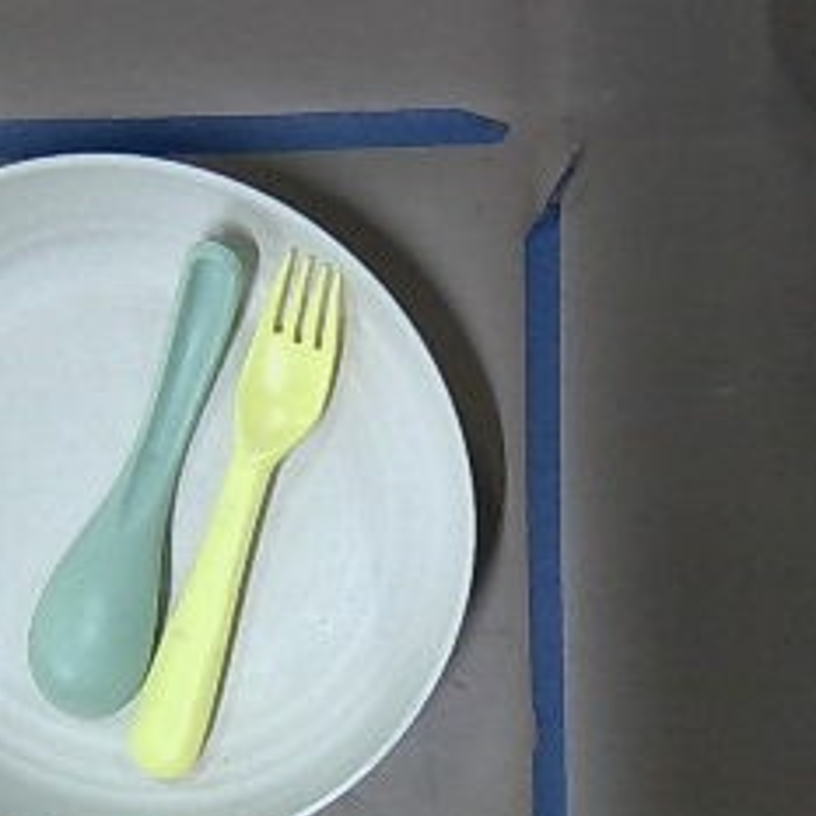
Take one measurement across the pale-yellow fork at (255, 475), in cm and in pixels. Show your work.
Physical span: about 16.3 cm
Edge pixels: (158, 780), (324, 263)
Apparent span = sqrt((324 - 158)^2 + (780 - 263)^2) = 543 px
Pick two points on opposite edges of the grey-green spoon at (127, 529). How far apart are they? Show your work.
Physical span: about 15.2 cm
Edge pixels: (66, 713), (226, 234)
Apparent span = sqrt((226 - 66)^2 + (713 - 234)^2) = 505 px
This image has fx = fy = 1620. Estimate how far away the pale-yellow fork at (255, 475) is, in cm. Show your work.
Distance from the camera = focal length * physical span / apparent span = 1620 * 16.3 / 543 = 48.6 cm
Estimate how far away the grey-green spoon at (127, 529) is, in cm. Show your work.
Distance from the camera = focal length * physical span / apparent span = 1620 * 15.2 / 505 = 48.8 cm
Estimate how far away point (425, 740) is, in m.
0.50
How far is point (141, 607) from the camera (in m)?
0.49
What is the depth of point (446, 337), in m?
0.47
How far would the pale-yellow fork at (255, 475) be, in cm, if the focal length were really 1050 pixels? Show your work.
Distance from the camera = focal length * physical span / apparent span = 1050 * 16.3 / 543 = 31.5 cm
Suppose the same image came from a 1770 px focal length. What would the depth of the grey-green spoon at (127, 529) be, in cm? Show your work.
Distance from the camera = focal length * physical span / apparent span = 1770 * 15.2 / 505 = 53.3 cm
